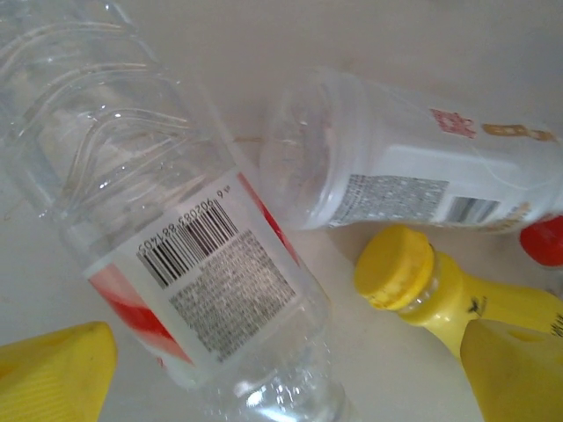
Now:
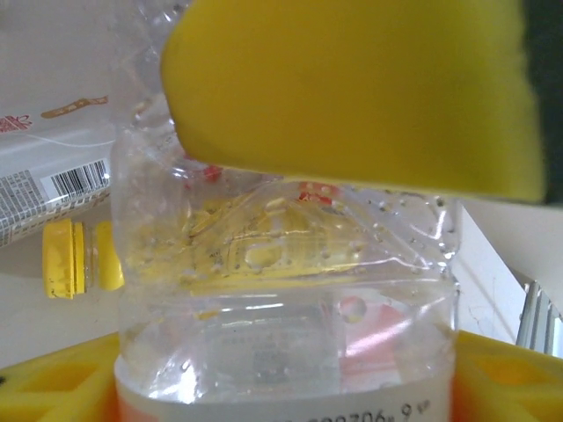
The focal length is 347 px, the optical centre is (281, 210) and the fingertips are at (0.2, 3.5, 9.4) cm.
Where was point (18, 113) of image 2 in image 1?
[463, 114]
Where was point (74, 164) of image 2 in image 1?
[478, 194]
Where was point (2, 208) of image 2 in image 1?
[406, 206]
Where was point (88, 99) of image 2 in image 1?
[526, 129]
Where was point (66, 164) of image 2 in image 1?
[474, 191]
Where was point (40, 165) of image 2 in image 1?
[459, 181]
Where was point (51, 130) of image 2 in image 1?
[488, 150]
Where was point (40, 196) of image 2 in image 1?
[436, 211]
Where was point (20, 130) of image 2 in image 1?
[466, 137]
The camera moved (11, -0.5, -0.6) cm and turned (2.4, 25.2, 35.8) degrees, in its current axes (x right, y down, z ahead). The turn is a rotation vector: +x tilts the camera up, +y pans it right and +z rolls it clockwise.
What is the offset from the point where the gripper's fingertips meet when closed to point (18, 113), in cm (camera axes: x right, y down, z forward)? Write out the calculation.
In image 1: (463, 114)
Lens distortion: small
With the camera's turn undone = (463, 114) rotated by (-2.4, -25.2, -35.8) degrees = (229, 100)
Disparity in x = 229 - 18 = 211 px
Pixels from centre = 229 - 281 = -52 px
Depth = (focal length × move right - pixels from centre × move ahead) / disparity = (347 × 11 - (-52) × (-0.6)) / 211 = (3817 - 31.2) / 211 = 3785.8 / 211 = 17.9 cm
Right of the camera ≈ -13.8 cm
Down from the camera ≈ -5.1 cm
From the fingertips = (right, down, depth) - fingertips = (-13.8, -5.1, 17.9) - (0.2, 3.5, 9.4) = (-14.0, -8.6, 8.5) cm
Is that point where the fingertips would close? no
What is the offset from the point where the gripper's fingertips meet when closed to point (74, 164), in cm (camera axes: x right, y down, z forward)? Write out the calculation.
In image 1: (478, 194)
Lens distortion: small
With the camera's turn undone = (478, 194) rotated by (-2.4, -25.2, -35.8) degrees = (280, 154)
Disparity in x = 280 - 74 = 206 px
Pixels from centre = 280 - 281 = -1 px
Depth = (focal length × move right - pixels from centre × move ahead) / disparity = (347 × 11 - (-1) × (-0.6)) / 206 = (3817 - 0.6) / 206 = 3816.4 / 206 = 18.5 cm
Right of the camera ≈ -11.2 cm
Down from the camera ≈ -2.5 cm
From the fingertips = (right, down, depth) - fingertips = (-11.2, -2.5, 18.5) - (0.2, 3.5, 9.4) = (-11.4, -6.0, 9.1) cm
Is that point where the fingertips would close? no
